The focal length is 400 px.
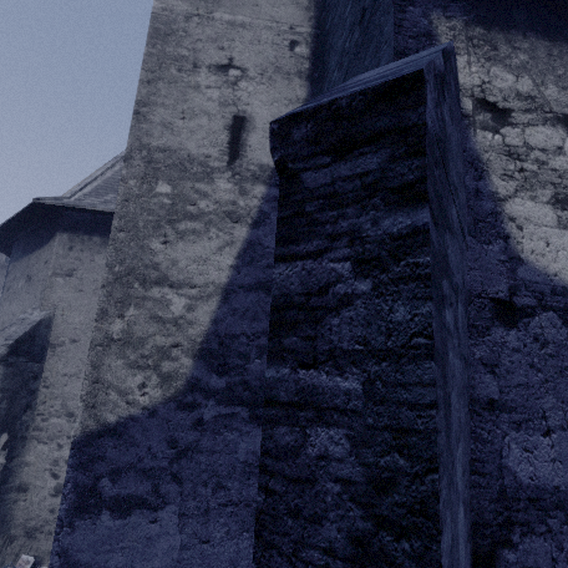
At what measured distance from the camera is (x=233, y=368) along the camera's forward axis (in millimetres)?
4525

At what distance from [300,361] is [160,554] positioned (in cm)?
362

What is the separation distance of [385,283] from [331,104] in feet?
2.69

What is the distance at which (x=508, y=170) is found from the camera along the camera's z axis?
2.97 meters

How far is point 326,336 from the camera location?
1.50 metres

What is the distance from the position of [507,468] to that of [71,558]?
395cm

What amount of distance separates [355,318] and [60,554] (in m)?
4.14

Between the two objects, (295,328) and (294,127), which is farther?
(294,127)

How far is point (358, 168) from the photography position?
166 cm

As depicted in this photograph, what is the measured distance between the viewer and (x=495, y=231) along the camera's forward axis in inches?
110

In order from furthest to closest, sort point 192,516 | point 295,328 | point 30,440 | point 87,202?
point 87,202
point 30,440
point 192,516
point 295,328

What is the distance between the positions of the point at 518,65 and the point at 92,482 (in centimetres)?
535

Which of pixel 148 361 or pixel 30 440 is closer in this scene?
pixel 148 361

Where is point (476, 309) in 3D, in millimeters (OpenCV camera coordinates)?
(1217, 166, 2620)

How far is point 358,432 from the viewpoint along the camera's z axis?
1337 mm

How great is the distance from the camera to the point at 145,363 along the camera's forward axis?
434 cm

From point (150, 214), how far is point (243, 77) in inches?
97.0

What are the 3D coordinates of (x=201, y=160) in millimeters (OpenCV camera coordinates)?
(-1094, -1610, 5154)

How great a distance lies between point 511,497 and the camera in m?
2.35

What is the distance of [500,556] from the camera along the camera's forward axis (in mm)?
2256

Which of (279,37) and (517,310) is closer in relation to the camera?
(517,310)

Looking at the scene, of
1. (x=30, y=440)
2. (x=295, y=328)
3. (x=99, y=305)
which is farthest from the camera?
(x=30, y=440)

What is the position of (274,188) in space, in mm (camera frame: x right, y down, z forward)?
(-139, -1247, 5257)
